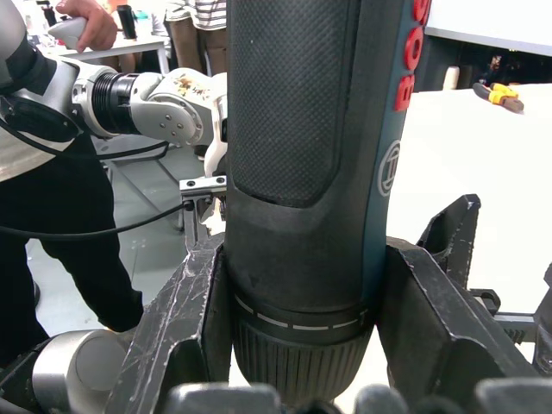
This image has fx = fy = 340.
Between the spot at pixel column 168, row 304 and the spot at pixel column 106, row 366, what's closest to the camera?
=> The spot at pixel column 168, row 304
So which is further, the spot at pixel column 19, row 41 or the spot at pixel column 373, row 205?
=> The spot at pixel column 19, row 41
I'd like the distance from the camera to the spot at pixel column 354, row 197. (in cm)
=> 6.4 cm
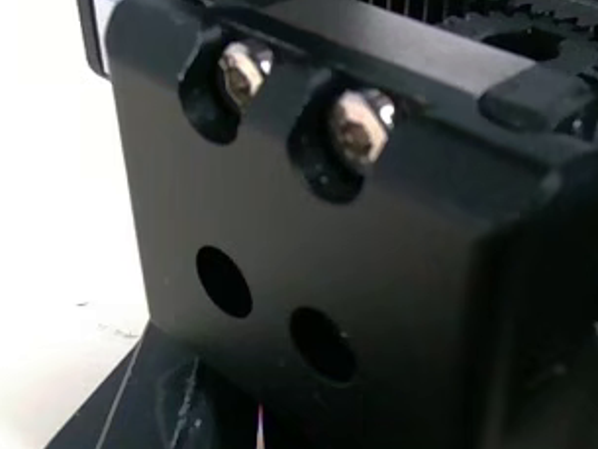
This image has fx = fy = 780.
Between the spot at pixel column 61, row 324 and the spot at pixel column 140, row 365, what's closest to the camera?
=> The spot at pixel column 140, row 365
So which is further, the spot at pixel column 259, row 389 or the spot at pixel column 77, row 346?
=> The spot at pixel column 77, row 346
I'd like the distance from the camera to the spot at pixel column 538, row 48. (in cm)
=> 6.7 cm
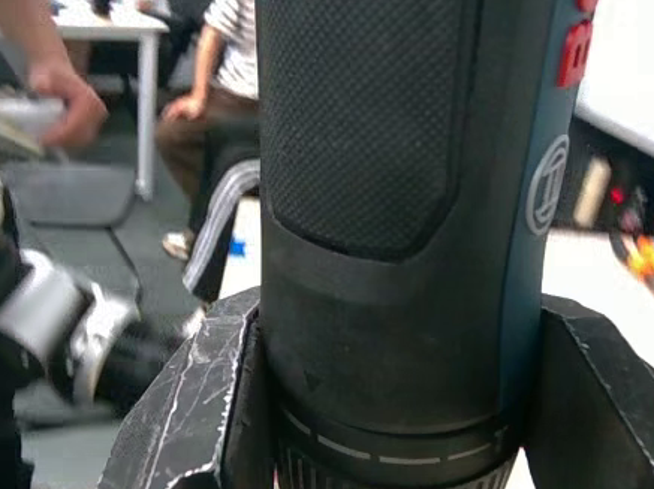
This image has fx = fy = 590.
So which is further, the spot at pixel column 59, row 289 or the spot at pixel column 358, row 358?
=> The spot at pixel column 59, row 289
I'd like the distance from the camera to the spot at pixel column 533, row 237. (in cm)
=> 6.6 cm
